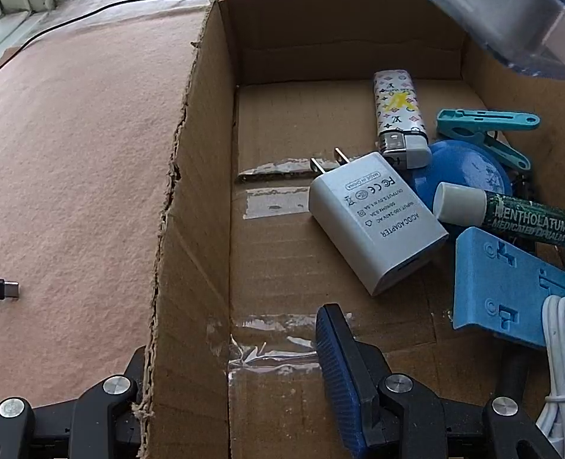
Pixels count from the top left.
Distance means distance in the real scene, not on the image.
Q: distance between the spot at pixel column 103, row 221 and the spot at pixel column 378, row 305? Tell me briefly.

Roughly 13.2 centimeters in a straight line.

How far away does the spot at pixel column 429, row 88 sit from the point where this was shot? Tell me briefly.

Close to 20.5 centimeters.

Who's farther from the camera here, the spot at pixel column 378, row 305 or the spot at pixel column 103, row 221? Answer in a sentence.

It would be the spot at pixel column 103, row 221.

